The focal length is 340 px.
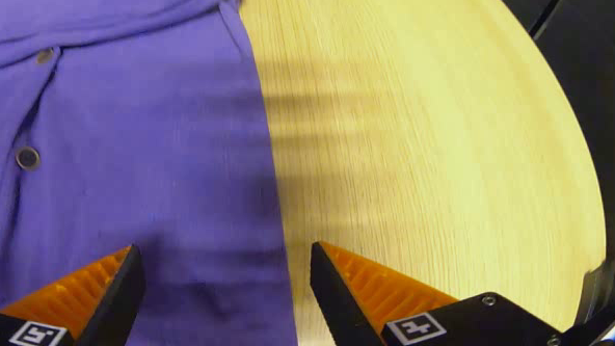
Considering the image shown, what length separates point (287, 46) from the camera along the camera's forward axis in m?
0.278

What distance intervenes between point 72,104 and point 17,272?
6.23 inches

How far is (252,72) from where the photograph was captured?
25.3cm

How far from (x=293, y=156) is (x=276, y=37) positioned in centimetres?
13.3

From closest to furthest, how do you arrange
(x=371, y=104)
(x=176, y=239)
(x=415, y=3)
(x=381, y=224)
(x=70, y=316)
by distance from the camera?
(x=70, y=316) → (x=176, y=239) → (x=381, y=224) → (x=371, y=104) → (x=415, y=3)

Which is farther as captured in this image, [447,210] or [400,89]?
[400,89]

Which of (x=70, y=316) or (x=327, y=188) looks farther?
(x=327, y=188)

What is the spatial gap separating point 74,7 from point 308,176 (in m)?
0.307

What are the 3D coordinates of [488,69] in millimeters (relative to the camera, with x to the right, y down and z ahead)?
(204, -110, 308)

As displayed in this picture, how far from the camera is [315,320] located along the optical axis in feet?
0.646

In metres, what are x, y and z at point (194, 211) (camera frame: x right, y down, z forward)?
(-0.070, 0.029, 0.204)

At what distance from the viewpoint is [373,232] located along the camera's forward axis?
8.86 inches

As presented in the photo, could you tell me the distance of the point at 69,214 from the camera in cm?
18.1

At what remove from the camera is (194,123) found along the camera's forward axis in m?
0.227

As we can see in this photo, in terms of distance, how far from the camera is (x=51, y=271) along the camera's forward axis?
164 millimetres

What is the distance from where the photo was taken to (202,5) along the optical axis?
27.0 cm

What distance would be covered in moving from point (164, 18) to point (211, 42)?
59 mm

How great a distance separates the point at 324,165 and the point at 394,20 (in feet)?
0.675

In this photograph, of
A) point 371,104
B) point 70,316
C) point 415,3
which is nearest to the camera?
point 70,316

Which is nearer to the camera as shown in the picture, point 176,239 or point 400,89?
point 176,239

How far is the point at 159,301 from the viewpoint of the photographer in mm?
178

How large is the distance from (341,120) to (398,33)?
140mm

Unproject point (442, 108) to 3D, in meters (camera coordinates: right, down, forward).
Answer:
(0.122, -0.057, 0.275)
